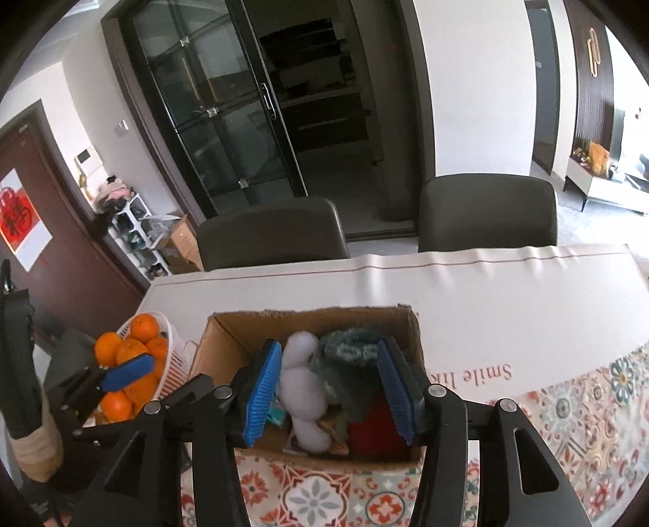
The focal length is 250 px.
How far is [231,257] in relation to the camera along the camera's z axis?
56.9 centimetres

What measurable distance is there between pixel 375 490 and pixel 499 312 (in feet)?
1.080

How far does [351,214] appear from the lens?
183.7 centimetres

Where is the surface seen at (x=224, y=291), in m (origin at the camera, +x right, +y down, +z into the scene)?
(-0.233, 0.027, 0.529)

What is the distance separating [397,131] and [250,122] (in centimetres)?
80.8

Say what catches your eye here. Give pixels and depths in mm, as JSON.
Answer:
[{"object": "dark green fuzzy toy", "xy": [348, 361], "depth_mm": 222}]

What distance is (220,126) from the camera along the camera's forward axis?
1.117 meters

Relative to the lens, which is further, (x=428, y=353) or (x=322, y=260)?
(x=322, y=260)

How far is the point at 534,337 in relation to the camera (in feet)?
0.961

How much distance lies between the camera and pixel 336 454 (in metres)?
0.246

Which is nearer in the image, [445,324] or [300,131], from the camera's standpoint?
[445,324]

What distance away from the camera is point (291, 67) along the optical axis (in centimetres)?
224.6

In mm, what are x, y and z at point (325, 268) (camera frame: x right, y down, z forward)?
(-5, -21, 503)

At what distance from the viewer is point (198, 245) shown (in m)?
0.566

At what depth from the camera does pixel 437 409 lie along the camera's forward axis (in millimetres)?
66

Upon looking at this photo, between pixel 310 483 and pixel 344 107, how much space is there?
10.356 ft

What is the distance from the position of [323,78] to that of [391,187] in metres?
2.145

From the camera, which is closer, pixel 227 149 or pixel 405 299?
pixel 405 299
